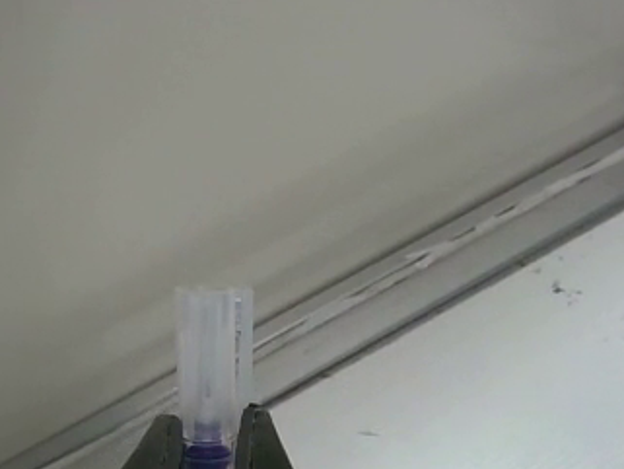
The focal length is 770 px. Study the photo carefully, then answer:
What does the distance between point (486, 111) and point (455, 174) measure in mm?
41

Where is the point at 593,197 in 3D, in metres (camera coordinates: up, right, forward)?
(0.020, 0.160, 0.460)

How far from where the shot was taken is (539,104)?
16.48 inches

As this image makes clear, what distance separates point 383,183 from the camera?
39.0cm

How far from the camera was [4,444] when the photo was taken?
358 millimetres

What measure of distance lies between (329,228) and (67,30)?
187 mm

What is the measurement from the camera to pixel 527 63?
0.384 m

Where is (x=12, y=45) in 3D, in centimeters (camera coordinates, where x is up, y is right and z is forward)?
(5.5, -8.8, 22.7)

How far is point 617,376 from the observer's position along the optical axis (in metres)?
0.378

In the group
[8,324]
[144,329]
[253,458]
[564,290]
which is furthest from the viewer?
[564,290]

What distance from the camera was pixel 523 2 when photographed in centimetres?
35.0

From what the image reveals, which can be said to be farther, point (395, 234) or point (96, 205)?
point (395, 234)

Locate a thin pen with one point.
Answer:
(208, 368)

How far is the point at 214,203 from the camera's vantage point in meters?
0.326

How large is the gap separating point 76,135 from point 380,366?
195 millimetres

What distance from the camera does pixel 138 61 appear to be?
0.257 metres

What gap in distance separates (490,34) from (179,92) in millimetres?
150

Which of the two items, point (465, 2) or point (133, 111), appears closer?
point (133, 111)
